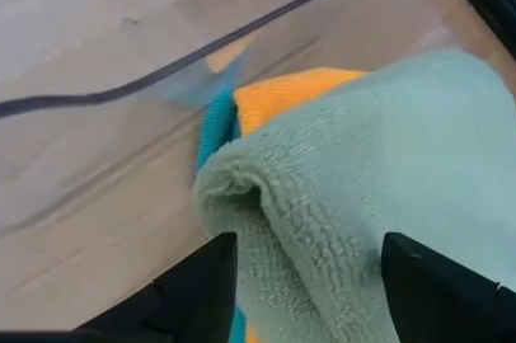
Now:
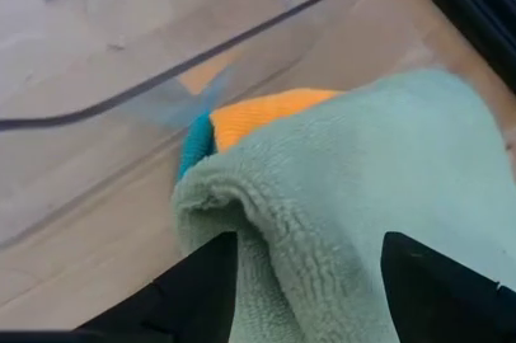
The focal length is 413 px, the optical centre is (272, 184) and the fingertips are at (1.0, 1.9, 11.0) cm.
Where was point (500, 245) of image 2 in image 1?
out of view
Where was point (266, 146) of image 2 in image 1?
[288, 134]
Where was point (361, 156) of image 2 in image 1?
[383, 144]
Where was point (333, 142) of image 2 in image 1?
[356, 128]
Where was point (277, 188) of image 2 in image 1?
[298, 179]
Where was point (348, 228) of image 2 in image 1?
[368, 217]
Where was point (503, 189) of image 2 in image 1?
out of view
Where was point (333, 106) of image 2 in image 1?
[357, 89]
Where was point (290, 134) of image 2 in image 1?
[314, 118]
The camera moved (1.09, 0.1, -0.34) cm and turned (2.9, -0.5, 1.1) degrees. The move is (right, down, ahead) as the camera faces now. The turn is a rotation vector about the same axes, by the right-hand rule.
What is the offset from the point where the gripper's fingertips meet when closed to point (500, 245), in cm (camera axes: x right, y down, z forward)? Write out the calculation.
In image 1: out of view, so can't triangulate
Depth by eye ≈ 19.7 cm
Right of the camera = (x - centre x) · depth / focal length = (500 - 272) · 19.7 / 413 = 10.9 cm
Down from the camera = (y - centre y) · depth / focal length = (245 - 184) · 19.7 / 413 = 2.9 cm
From the fingertips = (right, down, depth) - fingertips = (10.9, 2.9, 19.7) - (1.0, 1.9, 11.0) = (9.9, 1.0, 8.7) cm
Would the fingertips close on that exact spot? no
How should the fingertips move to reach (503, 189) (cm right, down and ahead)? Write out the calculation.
In image 1: out of view, so can't triangulate
Depth by eye ≈ 21.7 cm
Right of the camera ≈ 12.3 cm
Down from the camera ≈ 0.3 cm
From the fingertips = (right, down, depth) - fingertips = (12.3, 0.3, 21.7) - (1.0, 1.9, 11.0) = (11.3, -1.6, 10.7) cm
Would the fingertips close on that exact spot? no
